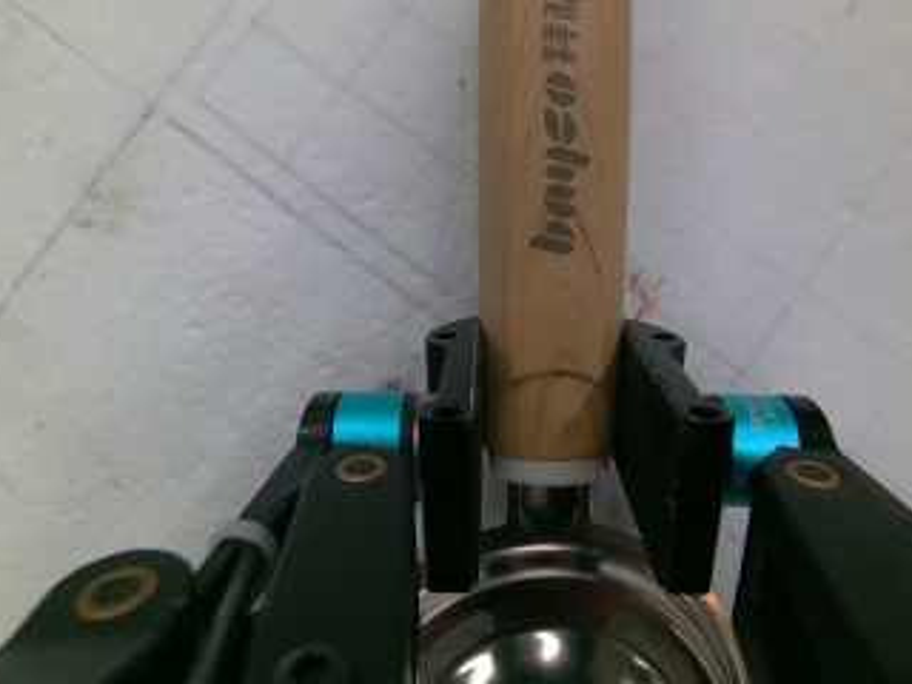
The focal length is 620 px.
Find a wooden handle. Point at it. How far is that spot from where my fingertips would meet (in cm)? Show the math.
Where the fingertips would meet: at (543, 383), depth ≈ 11.4 cm
Wooden handle: at (554, 44), depth ≈ 8.3 cm
Ahead = object depth − fingertip depth = 8.3 − 11.4 = -3.1 cm
Right of the fingertips ≈ -0.1 cm
Down from the fingertips ≈ -4.8 cm
Distance = √(ahead² + right² + down²) = √((-3.1)² + (-0.1)² + (-4.8)²) = 5.7 cm
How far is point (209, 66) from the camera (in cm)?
12.8
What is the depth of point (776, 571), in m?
0.064
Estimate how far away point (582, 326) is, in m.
0.085
